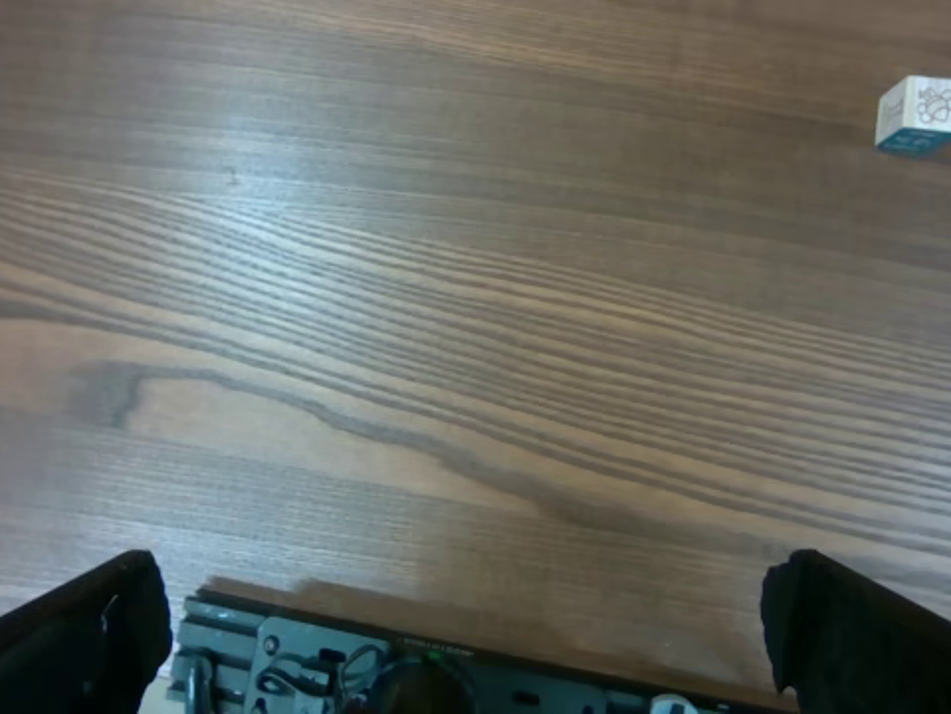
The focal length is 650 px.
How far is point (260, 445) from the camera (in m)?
0.393
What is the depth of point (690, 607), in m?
0.376
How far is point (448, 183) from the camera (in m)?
0.396
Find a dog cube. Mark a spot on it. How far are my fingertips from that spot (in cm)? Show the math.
Where the fingertips would meet: pixel (470, 586), depth ≈ 9.5 cm
Dog cube: pixel (918, 116), depth ≈ 35.7 cm
Forward = object depth - fingertip depth = 35.7 - 9.5 = 26.2 cm
Right of the fingertips ≈ 24.9 cm
Down from the fingertips ≈ -17.0 cm
Straight-line distance = √(forward² + right² + down²) = √(26.2² + 24.9² + (-17.0)²) = 39.9 cm
